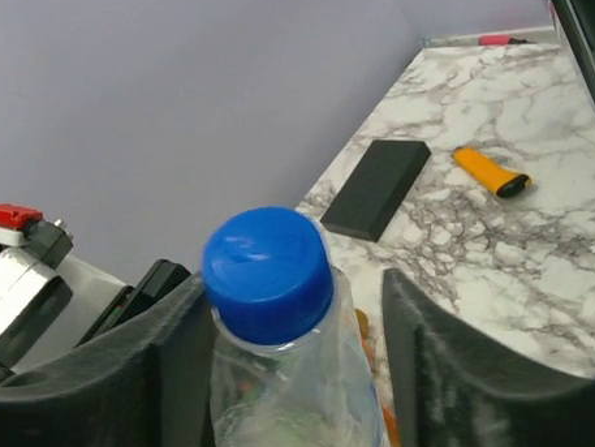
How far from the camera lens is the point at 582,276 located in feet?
1.54

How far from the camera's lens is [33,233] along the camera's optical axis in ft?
0.74

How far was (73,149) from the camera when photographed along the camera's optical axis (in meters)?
0.69

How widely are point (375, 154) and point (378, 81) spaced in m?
0.24

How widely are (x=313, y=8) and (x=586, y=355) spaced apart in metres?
0.66

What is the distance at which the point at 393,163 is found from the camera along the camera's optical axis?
71.2 cm

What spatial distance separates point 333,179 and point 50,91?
0.42 meters

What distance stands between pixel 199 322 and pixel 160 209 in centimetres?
69.0

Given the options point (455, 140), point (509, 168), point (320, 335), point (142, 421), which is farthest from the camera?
point (455, 140)

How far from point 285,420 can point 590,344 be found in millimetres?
387

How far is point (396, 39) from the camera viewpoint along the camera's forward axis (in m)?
0.94

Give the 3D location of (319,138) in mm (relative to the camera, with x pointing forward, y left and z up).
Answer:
(891, -39, 148)

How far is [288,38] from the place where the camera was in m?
0.82

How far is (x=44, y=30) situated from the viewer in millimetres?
639

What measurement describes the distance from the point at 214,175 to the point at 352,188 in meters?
0.22

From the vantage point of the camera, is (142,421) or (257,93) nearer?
(142,421)

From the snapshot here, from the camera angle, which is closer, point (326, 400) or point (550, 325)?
point (326, 400)

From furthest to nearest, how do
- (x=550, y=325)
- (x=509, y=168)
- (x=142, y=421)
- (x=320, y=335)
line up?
(x=509, y=168)
(x=550, y=325)
(x=320, y=335)
(x=142, y=421)

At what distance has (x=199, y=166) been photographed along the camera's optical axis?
2.578ft

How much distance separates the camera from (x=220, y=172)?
2.641 ft

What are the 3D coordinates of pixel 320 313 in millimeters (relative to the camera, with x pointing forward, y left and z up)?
(124, -6, -22)

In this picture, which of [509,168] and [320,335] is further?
[509,168]

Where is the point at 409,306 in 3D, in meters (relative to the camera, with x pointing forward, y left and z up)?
(0.109, -0.024, -0.018)
